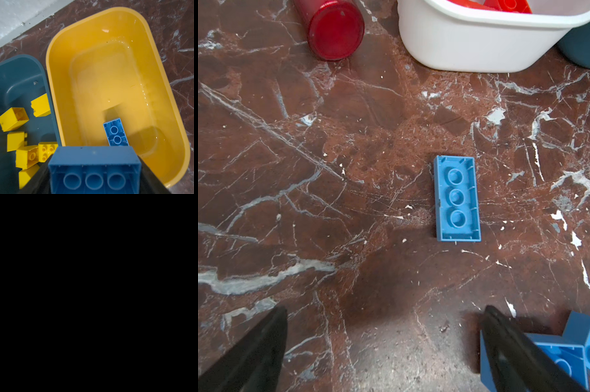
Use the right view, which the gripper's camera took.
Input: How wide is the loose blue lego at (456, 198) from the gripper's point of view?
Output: 3.5 cm
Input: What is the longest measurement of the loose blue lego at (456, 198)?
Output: 6.5 cm
